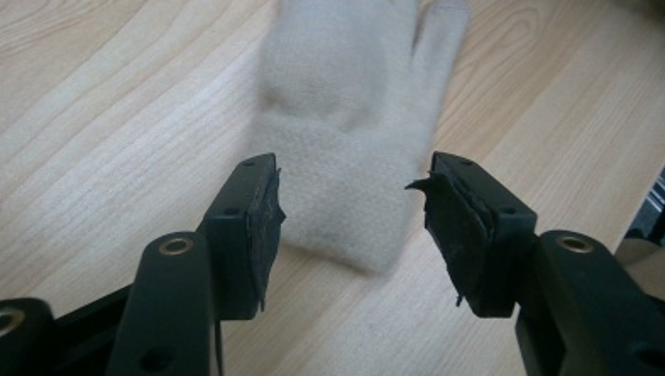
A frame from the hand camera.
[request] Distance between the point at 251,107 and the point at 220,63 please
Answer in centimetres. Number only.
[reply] 2.7
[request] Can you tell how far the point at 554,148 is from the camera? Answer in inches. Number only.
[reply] 7.9
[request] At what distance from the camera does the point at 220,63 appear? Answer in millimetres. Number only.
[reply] 171
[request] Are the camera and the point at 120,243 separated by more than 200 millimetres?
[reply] No.
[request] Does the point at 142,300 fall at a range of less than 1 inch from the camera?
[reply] No.
